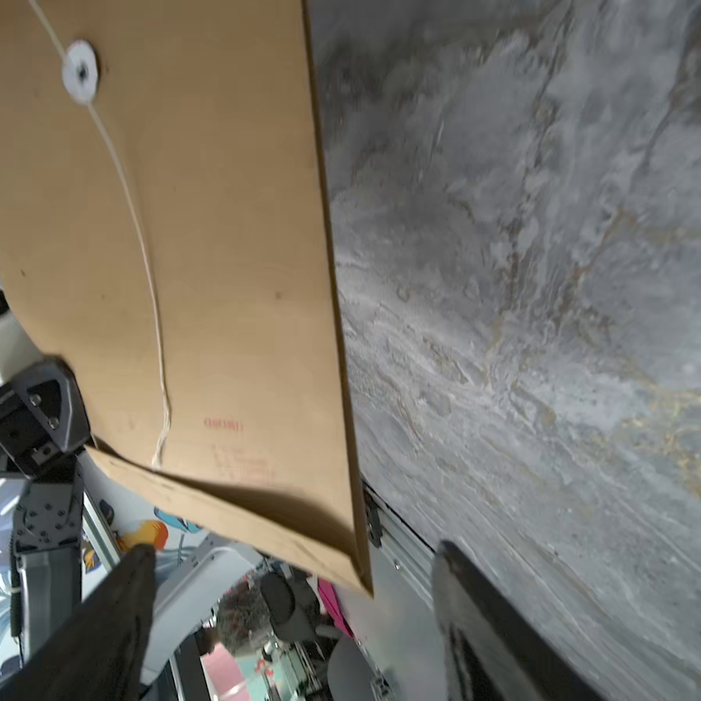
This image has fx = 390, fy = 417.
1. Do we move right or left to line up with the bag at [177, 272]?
Left.
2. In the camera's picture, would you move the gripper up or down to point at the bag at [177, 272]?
The gripper should go up.
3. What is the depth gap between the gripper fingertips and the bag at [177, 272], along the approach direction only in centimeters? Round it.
10 centimeters from the fingertips.
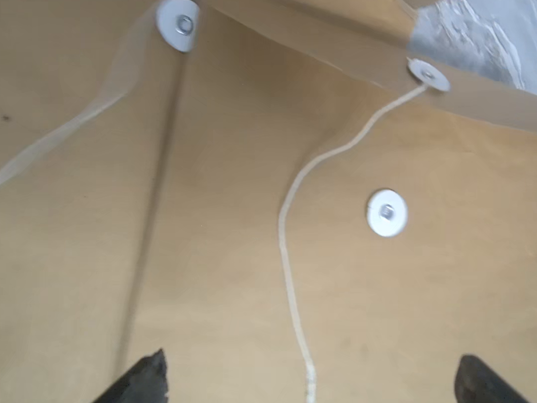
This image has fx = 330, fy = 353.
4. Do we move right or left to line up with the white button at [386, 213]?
Right.
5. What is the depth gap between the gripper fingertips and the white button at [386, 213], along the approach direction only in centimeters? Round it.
12 centimeters from the fingertips.
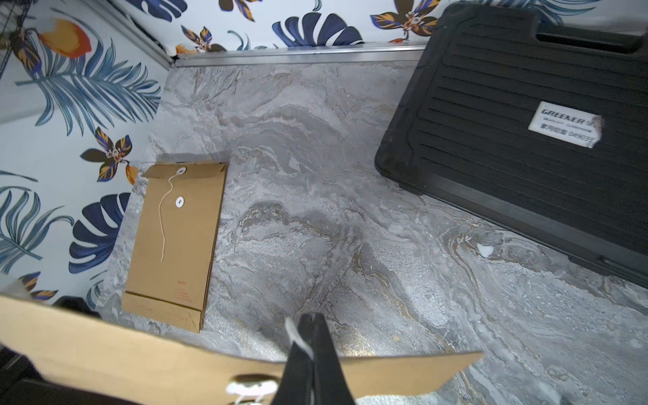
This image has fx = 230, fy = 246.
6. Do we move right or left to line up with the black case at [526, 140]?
Right.
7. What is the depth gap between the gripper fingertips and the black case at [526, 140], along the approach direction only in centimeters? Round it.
24 centimeters from the fingertips.
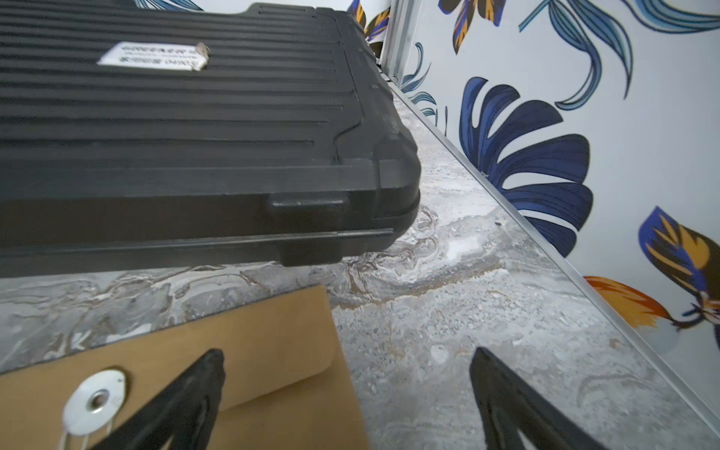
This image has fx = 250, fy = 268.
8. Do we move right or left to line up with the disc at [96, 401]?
Left.
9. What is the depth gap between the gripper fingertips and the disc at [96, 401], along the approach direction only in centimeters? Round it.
1 centimeter from the fingertips.
